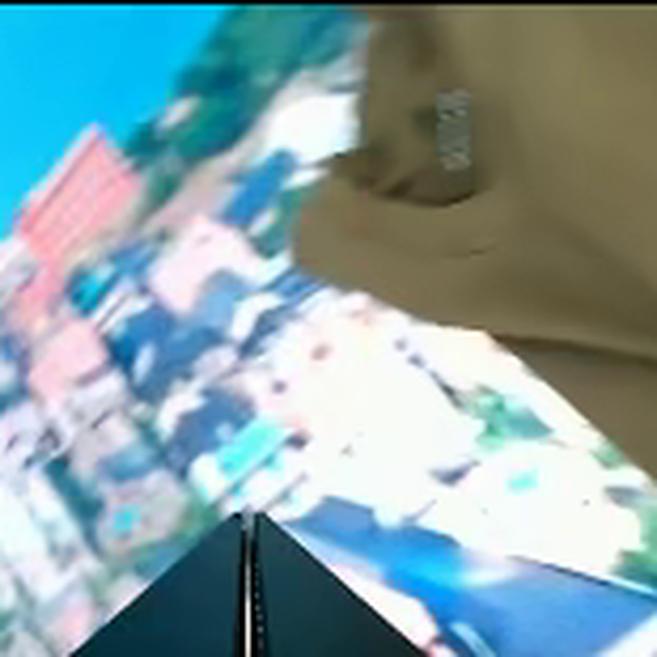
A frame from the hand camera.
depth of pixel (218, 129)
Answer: 63.3 cm.
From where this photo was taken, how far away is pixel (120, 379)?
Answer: 65.2 cm.
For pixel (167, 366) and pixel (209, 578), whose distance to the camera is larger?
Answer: Pixel (167, 366).
